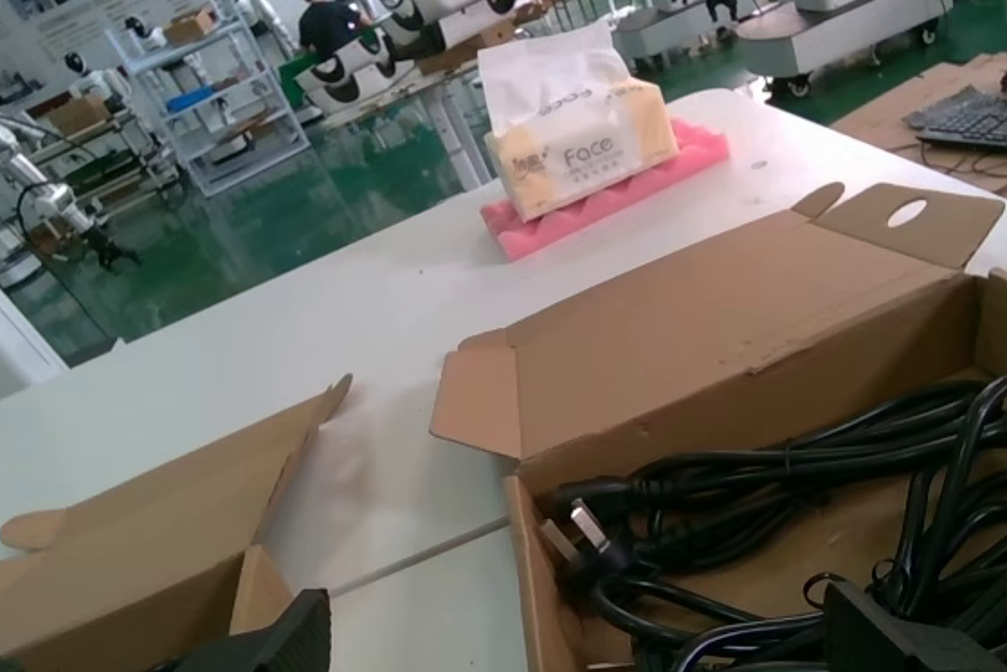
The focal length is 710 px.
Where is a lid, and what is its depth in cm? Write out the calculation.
Pixel: (719, 308)
Opposite edges: (432, 433), (982, 198)
Apparent size = √((982 - 432)² + (433 - 198)²) = 598 px
Real size ≈ 31.6 cm
Depth = focal length × real size / apparent size = 710 × 31.6 / 598 = 37.5 cm
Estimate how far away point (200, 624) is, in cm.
37.4
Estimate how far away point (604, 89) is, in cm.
62.2
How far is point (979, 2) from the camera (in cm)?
235.8
